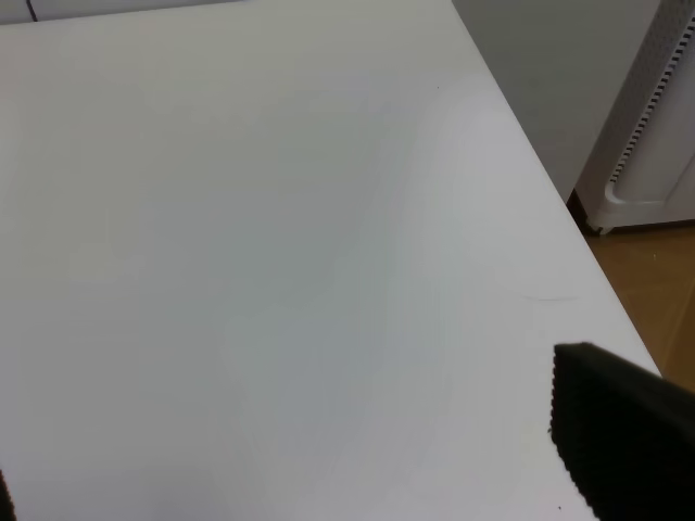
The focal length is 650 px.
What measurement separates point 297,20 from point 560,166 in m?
0.469

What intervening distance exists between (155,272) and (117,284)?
0.070 ft

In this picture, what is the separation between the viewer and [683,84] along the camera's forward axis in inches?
38.36

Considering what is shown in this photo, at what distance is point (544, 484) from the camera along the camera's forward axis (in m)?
0.296

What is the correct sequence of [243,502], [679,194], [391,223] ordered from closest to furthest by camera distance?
[243,502]
[391,223]
[679,194]

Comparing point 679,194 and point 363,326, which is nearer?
point 363,326

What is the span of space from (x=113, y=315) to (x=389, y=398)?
0.155 m

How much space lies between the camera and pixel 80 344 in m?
0.343

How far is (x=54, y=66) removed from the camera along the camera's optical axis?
499mm

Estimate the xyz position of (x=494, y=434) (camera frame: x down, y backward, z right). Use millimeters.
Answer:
(80, -311, 71)

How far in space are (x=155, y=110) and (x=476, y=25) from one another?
1.153 feet

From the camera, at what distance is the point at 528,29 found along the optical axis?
2.220ft

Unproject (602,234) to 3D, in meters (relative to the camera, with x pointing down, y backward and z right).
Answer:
(-0.059, -1.312, 0.513)

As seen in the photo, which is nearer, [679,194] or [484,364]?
[484,364]

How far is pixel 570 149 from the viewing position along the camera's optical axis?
33.21 inches

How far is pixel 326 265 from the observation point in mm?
379

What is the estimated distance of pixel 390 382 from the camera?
12.94 inches

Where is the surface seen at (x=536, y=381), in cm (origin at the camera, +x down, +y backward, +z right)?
(5.8, -32.9, 9.6)

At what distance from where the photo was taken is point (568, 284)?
368 mm

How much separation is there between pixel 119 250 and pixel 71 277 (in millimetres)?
31

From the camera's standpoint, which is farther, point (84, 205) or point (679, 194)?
point (679, 194)

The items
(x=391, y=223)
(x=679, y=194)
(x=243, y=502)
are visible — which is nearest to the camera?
(x=243, y=502)

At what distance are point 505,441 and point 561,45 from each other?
0.527 metres
